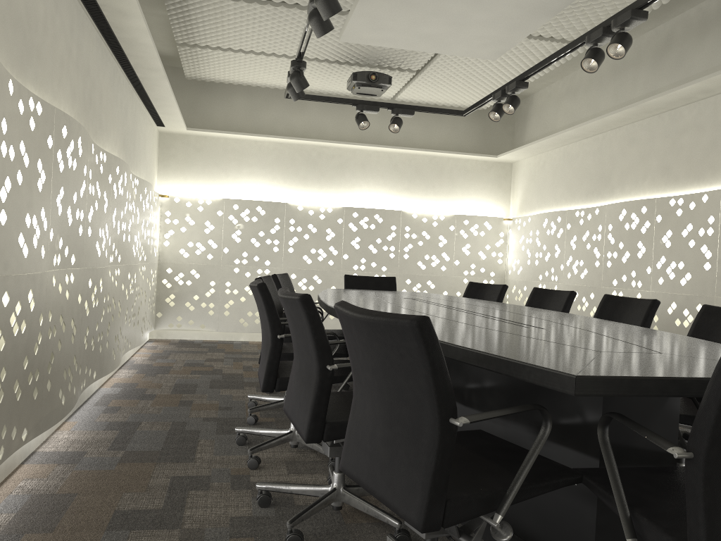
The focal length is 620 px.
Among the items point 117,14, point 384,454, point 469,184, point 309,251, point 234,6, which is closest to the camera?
point 384,454

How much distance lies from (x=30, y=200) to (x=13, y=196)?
0.18 meters

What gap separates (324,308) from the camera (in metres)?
2.97

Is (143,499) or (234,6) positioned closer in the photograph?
(143,499)

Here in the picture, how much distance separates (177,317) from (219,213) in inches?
43.2

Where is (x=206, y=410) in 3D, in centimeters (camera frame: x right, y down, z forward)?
(-85, 77, 344)

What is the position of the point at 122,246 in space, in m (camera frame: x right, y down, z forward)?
(-1.57, -0.16, 4.14)

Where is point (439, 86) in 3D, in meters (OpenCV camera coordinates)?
(0.73, -1.69, 5.74)

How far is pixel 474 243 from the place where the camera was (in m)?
6.60

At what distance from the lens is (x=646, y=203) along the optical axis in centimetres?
443

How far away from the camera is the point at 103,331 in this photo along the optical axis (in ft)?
11.9

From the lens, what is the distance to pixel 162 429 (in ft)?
9.91

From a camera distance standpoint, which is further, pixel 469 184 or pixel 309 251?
pixel 469 184

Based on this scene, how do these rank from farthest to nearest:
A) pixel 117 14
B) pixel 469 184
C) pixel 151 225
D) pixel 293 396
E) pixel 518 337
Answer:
pixel 469 184 → pixel 151 225 → pixel 117 14 → pixel 293 396 → pixel 518 337

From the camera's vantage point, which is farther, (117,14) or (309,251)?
(309,251)

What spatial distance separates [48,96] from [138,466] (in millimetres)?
1553

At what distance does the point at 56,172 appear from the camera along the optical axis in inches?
99.5

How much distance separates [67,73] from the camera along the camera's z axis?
2.85 m

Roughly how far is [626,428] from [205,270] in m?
4.99

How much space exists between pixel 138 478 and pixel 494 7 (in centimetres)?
268

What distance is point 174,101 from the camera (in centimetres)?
483

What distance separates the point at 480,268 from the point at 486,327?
4581 millimetres

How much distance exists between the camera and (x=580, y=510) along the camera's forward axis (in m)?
1.62
